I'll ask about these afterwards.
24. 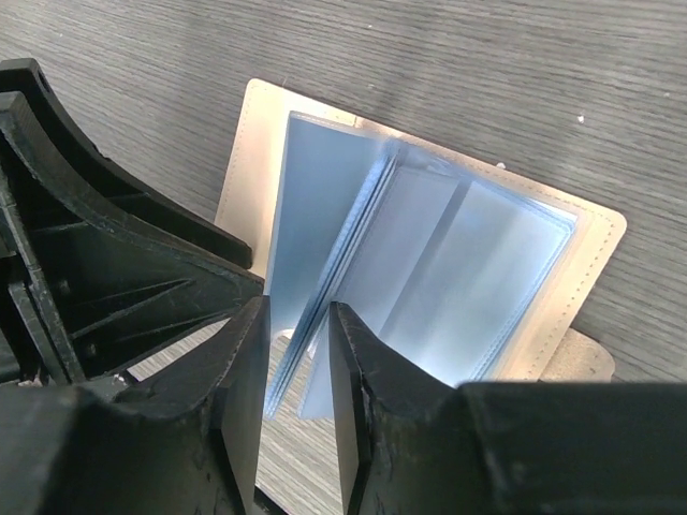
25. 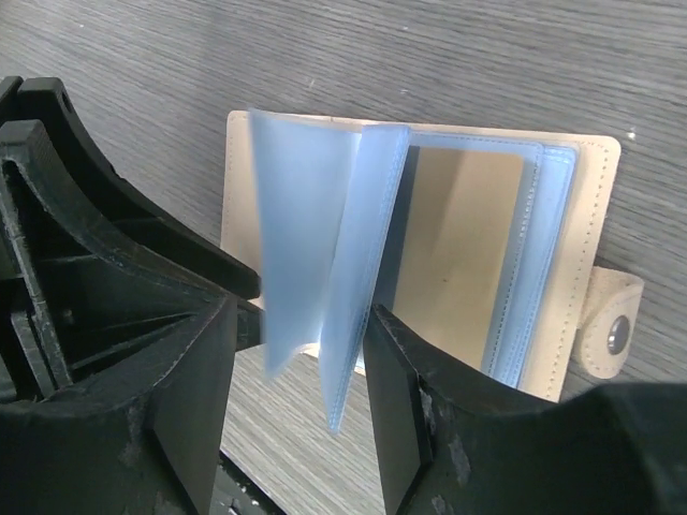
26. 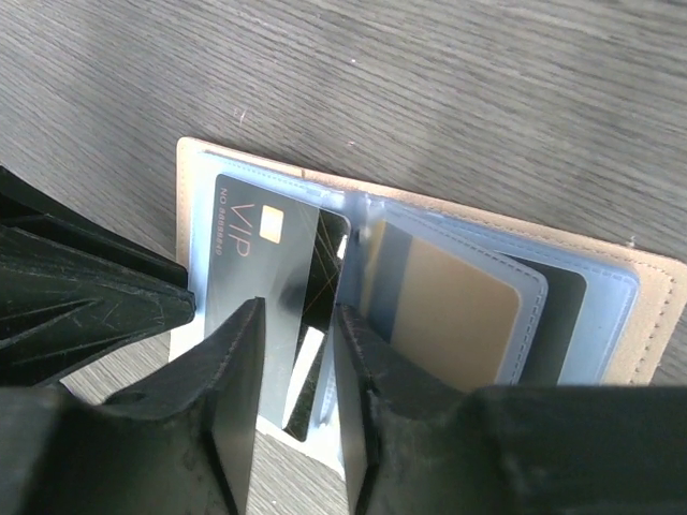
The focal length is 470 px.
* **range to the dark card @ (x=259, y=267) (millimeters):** 159
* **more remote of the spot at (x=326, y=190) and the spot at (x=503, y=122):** spot at (x=326, y=190)
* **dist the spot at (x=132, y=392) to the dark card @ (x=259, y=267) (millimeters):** 88
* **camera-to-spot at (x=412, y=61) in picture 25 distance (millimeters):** 180
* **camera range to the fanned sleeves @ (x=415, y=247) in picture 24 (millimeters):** 176
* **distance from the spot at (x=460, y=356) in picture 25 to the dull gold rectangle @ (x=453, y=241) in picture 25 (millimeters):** 44
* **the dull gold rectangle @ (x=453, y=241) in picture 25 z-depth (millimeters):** 178
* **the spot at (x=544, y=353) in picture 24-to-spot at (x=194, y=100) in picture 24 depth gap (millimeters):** 69
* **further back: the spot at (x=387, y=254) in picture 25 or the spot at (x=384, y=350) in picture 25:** spot at (x=387, y=254) in picture 25
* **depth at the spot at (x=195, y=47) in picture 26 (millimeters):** 163
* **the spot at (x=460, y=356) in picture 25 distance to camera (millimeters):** 180
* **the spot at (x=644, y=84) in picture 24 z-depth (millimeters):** 149
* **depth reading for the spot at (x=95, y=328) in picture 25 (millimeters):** 154
